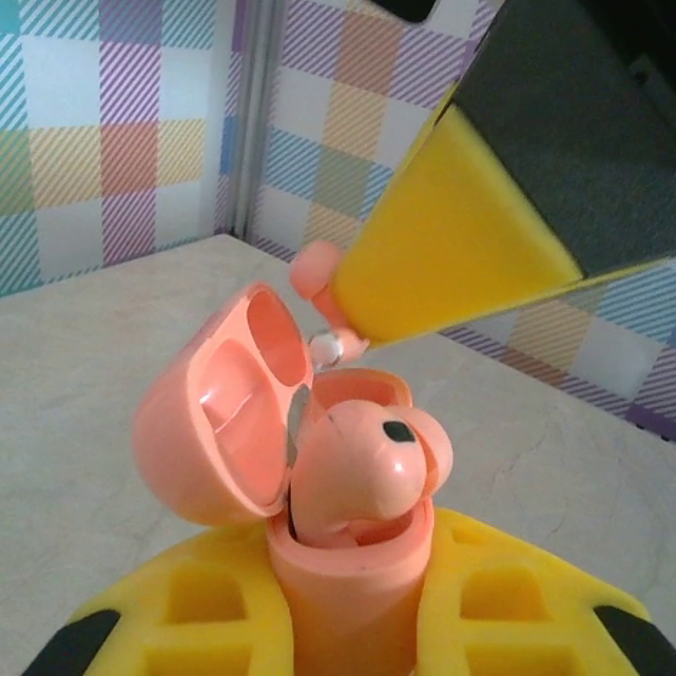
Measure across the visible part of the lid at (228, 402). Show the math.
True span ≈ 1.9 cm
Edge pixels: (153, 385), (287, 416)
Apparent span = √((287 - 153)² + (416 - 385)²) = 138 px
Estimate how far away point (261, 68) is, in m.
0.800
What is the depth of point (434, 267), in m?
0.093
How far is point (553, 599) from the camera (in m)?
0.067
